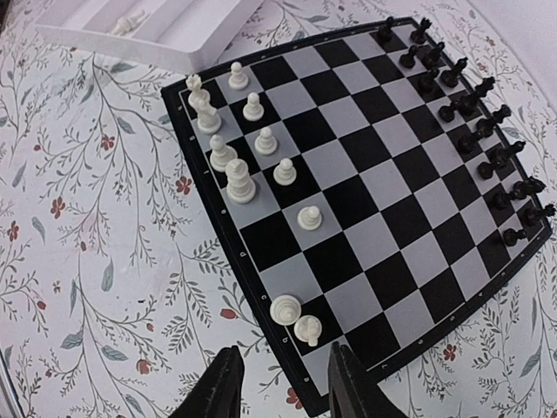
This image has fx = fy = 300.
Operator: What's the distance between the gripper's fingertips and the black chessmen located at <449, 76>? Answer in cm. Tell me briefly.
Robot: approx 27.7 centimetres
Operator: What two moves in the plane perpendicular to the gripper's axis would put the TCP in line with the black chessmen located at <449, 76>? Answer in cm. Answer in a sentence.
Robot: In the end effector's frame, pointing the fingers straight at the black chessmen located at <449, 76> calls for a shift of 16.2 centimetres to the right and 10.1 centimetres up.
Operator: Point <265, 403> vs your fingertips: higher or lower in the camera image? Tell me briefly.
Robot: Point <265, 403> is lower in the camera image.
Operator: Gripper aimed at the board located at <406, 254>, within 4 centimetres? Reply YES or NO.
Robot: NO
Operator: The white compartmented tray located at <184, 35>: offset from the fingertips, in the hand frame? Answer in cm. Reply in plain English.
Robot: 9.8 centimetres to the left, 13.6 centimetres up and 25.0 centimetres forward, relative to the hand.
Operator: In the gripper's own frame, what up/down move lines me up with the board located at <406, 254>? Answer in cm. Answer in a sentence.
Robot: The gripper's vertical error to the board located at <406, 254>, expressed in its own frame, is 2.7 centimetres down.
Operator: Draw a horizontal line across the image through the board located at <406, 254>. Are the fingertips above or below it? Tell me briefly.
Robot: In the image, the fingertips are below the board located at <406, 254>.
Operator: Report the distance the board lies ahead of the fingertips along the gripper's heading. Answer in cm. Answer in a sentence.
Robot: I'd say 10.1 centimetres.
